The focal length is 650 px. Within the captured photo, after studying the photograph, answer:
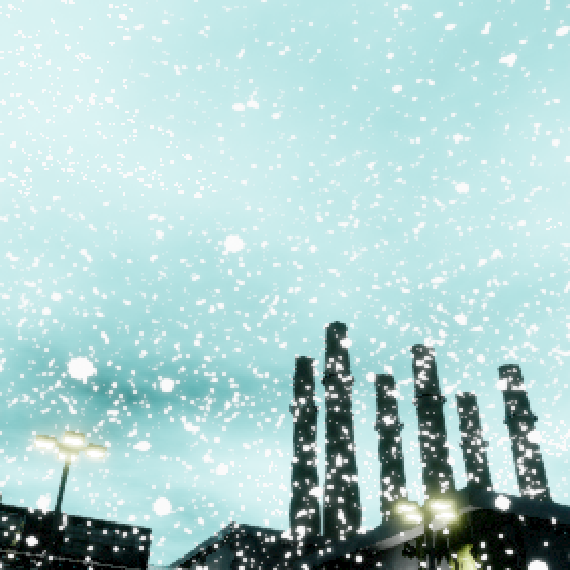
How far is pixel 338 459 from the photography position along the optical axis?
33588 millimetres

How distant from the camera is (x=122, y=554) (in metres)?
32.6

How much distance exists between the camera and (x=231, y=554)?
173 feet

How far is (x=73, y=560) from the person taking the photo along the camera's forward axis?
29.4m

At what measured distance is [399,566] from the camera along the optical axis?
104 ft

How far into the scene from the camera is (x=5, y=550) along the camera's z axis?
93.6 ft
